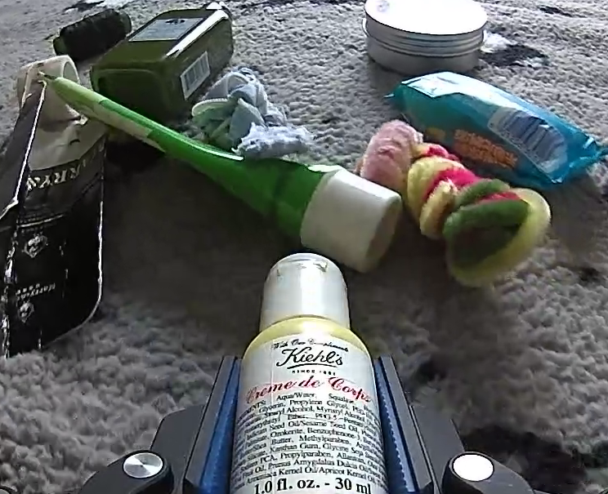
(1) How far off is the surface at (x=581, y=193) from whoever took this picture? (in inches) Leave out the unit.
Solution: 6.8
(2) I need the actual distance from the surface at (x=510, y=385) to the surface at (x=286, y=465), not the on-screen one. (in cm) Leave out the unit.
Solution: 6.9
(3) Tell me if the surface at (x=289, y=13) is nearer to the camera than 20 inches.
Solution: Yes.
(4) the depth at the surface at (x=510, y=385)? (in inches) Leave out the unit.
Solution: 4.7
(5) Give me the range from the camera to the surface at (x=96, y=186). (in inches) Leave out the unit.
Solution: 6.5
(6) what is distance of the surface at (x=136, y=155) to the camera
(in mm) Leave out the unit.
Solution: 206
